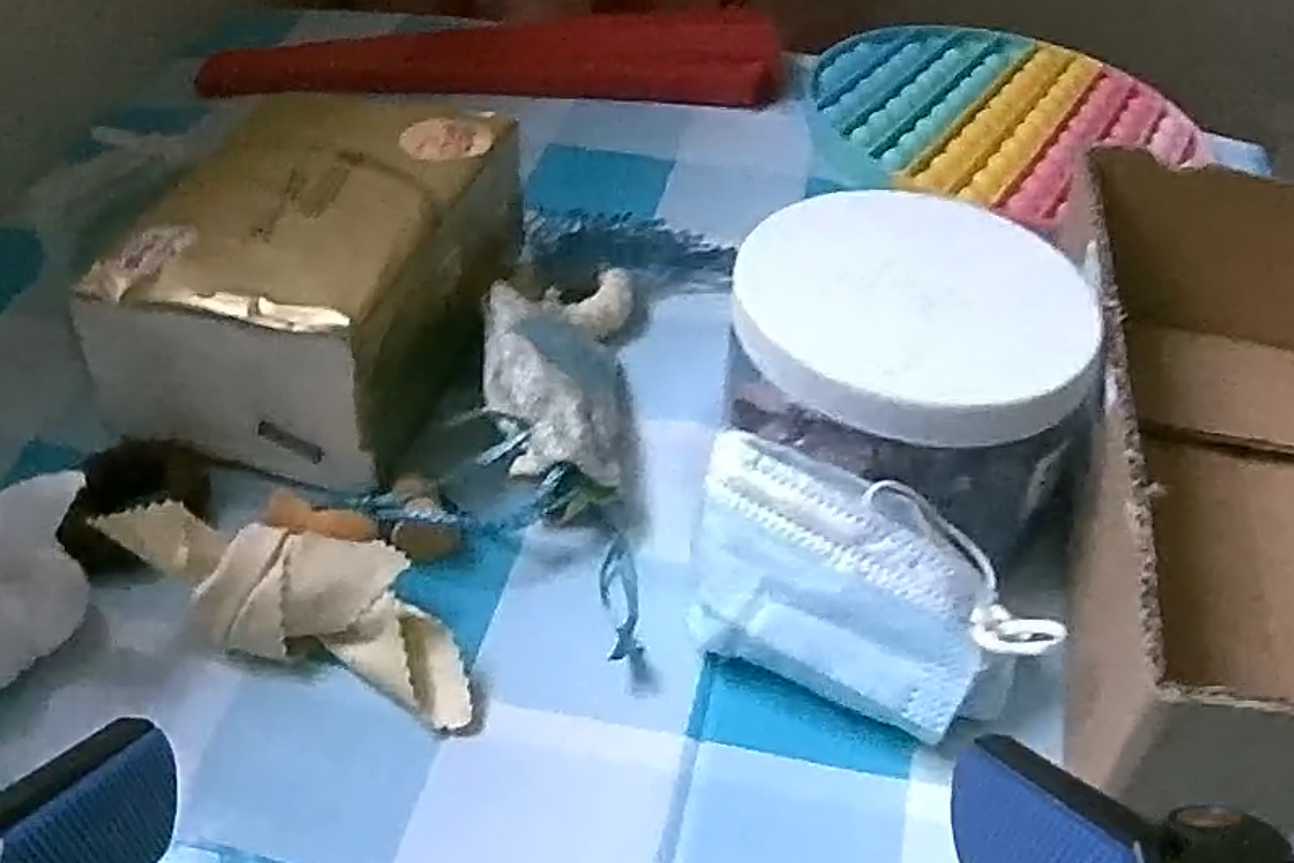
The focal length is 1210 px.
The pale blue face mask, as compared with the folded red fan, is found further to the right in the image.
The way the knotted beige cloth seen at [321, 605] must go, vertically in the frame, to land at the folded red fan is up.
Moving the white lid over to the gold tissue pack requires a horizontal shift in the frame to the left.
If the robot picked up the white lid, it would carry it to the knotted beige cloth seen at [321, 605] by moving it to the left in the frame.
The way the knotted beige cloth seen at [321, 605] must go, vertically in the frame, to land at the gold tissue pack is up.
For the folded red fan versus the pale blue face mask in the camera frame, the vertical direction is up.
The answer for where the folded red fan is vertically in the image relative to the white lid is up.
Pushing the knotted beige cloth seen at [321, 605] to the folded red fan moves it, in depth from the camera, farther
